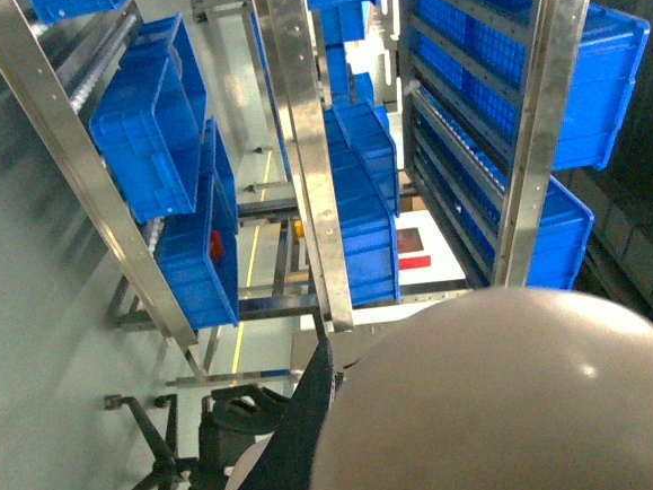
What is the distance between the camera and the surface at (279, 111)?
0.947 m

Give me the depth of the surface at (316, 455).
0.077 m

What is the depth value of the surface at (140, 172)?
1.064 m

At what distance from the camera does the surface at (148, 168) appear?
1.066 m

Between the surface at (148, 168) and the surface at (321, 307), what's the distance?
0.609 m

